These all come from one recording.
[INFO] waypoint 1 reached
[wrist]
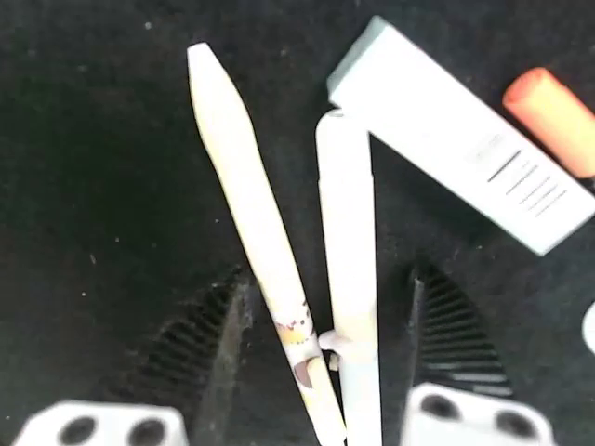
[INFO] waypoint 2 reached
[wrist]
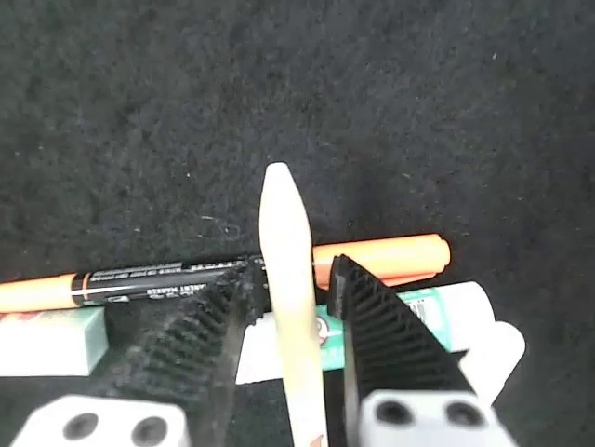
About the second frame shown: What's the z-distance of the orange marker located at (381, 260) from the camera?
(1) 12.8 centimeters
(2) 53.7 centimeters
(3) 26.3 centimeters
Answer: 1
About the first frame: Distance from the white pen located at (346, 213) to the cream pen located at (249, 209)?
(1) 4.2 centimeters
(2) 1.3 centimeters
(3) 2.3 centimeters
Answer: 3
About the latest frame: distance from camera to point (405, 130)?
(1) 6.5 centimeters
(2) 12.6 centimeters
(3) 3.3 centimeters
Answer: 2
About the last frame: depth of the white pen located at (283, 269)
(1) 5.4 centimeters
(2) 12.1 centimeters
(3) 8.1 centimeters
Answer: 2
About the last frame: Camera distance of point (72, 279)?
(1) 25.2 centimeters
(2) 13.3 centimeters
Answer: 2
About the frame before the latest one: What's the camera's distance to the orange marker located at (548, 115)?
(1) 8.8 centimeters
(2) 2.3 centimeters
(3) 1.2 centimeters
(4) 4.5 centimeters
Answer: 1
